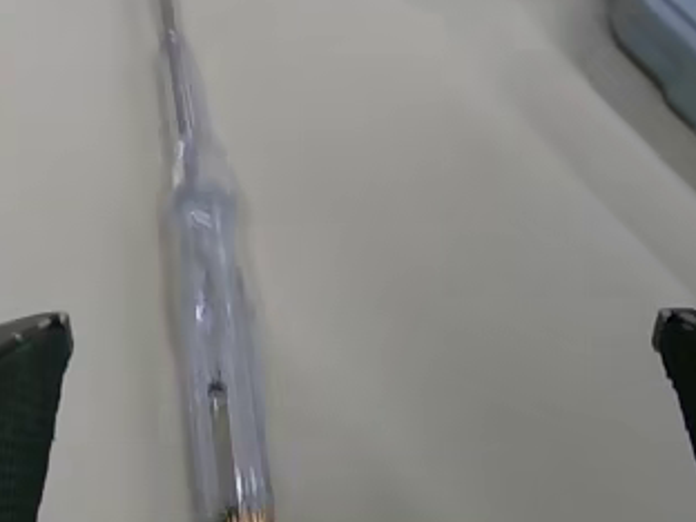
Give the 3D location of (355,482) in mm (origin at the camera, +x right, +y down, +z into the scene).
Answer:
(1, 41, 160)

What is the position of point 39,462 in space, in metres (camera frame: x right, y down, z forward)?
(-0.033, 0.021, 0.090)

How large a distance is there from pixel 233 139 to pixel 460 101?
0.050 m

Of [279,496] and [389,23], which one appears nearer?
[279,496]

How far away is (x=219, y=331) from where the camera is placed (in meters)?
0.167

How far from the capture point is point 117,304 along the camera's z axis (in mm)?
170

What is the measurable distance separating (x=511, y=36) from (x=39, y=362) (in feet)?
0.466

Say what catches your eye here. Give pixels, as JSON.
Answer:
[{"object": "thin clear screwdriver", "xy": [208, 308]}]

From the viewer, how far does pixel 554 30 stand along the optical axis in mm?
198

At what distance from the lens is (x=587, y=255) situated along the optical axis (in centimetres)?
18.0

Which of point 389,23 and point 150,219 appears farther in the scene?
point 389,23

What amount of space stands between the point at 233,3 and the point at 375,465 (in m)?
0.108

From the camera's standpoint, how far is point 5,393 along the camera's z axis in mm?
79

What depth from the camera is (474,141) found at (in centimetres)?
18.8

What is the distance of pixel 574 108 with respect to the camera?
19.2 centimetres

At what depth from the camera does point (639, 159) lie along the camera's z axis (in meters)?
0.188

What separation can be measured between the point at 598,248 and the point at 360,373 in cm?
5.6
